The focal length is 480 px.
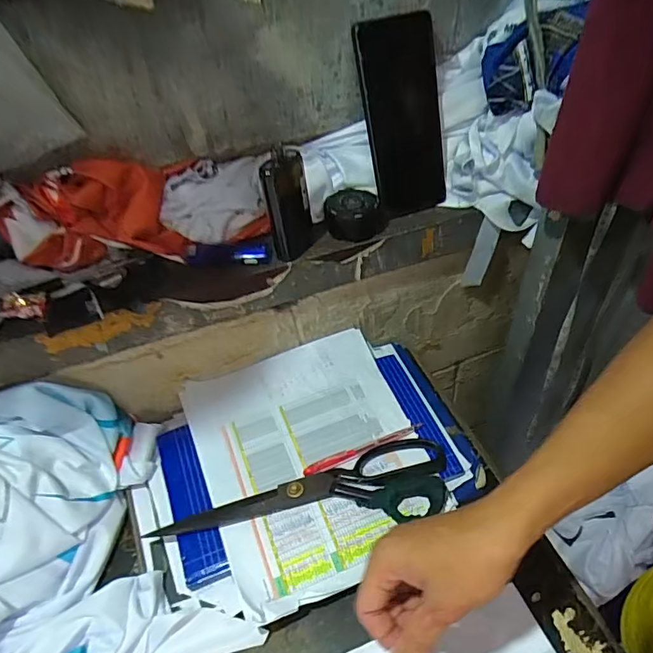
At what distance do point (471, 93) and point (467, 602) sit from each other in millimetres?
483

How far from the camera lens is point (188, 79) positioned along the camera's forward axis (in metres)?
0.461

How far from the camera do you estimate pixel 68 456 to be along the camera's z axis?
50.2 centimetres

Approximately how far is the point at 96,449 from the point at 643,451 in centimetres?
49.7

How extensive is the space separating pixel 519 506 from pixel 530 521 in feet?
0.038

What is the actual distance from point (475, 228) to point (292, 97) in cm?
22.8

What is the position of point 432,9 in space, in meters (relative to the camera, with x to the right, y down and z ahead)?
(0.102, -0.281, 0.486)

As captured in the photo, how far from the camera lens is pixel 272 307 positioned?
21.23 inches

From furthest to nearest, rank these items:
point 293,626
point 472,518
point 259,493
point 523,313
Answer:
1. point 523,313
2. point 259,493
3. point 293,626
4. point 472,518

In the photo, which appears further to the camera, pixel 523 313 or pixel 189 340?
pixel 523 313

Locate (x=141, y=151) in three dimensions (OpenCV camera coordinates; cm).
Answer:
(-15.8, -14.7, 49.2)

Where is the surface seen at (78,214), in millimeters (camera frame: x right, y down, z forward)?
(-207, -88, 475)

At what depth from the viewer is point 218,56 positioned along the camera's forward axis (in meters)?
0.459

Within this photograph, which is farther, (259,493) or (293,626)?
(259,493)

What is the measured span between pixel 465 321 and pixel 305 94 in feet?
1.115

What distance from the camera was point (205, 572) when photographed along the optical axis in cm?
43.1

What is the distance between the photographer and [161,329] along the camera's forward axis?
503 mm

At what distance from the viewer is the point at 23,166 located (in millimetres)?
458

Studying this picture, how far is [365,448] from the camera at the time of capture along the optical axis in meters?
0.493

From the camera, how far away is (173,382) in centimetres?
55.8

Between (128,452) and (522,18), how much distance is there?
0.575 metres

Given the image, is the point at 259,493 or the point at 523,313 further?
the point at 523,313

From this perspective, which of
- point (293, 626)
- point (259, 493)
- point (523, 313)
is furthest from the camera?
point (523, 313)
